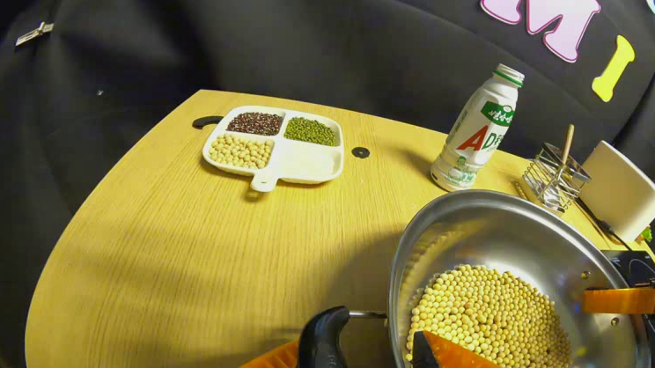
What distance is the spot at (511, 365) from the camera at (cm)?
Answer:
about 14.8 centimetres
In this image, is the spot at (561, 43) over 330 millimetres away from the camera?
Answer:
yes
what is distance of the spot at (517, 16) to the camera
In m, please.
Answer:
about 0.413 metres
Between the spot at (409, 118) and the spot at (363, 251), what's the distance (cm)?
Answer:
about 43.2 centimetres
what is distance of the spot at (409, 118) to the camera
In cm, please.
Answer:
about 57.6 centimetres
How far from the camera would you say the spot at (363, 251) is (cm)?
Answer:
about 24.1 centimetres
